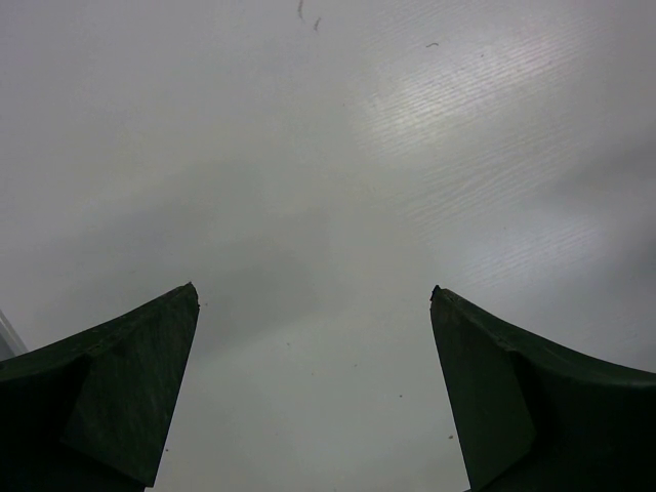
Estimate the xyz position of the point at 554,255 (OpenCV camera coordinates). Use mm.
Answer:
(198, 8, 356)

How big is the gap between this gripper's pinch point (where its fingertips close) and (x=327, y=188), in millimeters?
201

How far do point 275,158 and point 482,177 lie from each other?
0.17 meters

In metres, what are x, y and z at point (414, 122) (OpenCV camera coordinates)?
(0.068, -0.101, 0.327)

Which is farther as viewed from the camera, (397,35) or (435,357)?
(435,357)

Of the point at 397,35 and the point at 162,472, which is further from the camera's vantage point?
the point at 162,472

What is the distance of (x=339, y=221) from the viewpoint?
13.58 inches

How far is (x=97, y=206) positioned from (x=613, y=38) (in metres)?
0.44

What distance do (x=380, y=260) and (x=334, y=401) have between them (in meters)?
0.15

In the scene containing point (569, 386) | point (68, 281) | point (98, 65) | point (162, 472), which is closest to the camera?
point (569, 386)

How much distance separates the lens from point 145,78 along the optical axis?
314 mm

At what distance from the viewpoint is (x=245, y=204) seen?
339 mm

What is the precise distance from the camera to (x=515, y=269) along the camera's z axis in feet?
1.18

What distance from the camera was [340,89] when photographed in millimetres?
320

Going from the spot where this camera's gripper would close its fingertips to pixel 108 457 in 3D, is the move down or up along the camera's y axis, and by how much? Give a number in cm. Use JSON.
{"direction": "down", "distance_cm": 2.9}

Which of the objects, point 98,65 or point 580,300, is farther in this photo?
point 580,300

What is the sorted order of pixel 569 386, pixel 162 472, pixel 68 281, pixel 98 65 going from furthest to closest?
pixel 162 472 → pixel 68 281 → pixel 98 65 → pixel 569 386

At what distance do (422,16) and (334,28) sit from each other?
69mm

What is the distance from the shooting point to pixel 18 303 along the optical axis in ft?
1.16

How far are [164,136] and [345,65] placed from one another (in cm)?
15.7

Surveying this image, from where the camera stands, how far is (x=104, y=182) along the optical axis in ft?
1.09

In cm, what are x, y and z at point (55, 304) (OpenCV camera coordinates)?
(-24.7, 5.2, 35.6)

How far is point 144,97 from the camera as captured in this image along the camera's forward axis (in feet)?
1.04

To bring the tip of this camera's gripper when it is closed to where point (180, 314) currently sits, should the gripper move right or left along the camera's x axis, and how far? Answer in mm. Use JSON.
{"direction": "left", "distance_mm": 43}

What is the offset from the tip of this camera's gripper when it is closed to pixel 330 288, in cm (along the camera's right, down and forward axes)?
(0.6, 1.9, 21.0)

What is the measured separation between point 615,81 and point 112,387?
0.40m

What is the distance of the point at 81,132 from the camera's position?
0.32m
